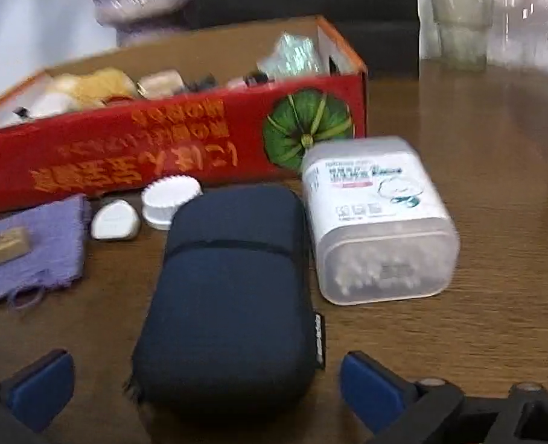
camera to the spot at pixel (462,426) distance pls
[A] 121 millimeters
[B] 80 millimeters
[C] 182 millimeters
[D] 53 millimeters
[B] 80 millimeters
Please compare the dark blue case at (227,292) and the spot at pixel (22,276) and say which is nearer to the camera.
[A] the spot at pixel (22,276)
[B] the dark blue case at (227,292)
[B] the dark blue case at (227,292)
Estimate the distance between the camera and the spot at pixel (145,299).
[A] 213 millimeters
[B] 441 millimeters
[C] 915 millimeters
[A] 213 millimeters
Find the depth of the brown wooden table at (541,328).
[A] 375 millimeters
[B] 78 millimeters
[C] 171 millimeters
[C] 171 millimeters
